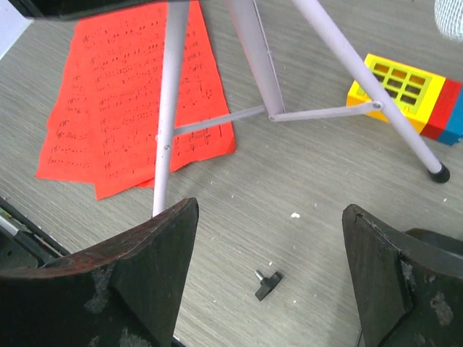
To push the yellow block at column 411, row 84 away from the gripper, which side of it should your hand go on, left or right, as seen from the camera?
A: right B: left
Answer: B
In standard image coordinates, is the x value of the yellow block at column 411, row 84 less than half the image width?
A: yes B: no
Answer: B
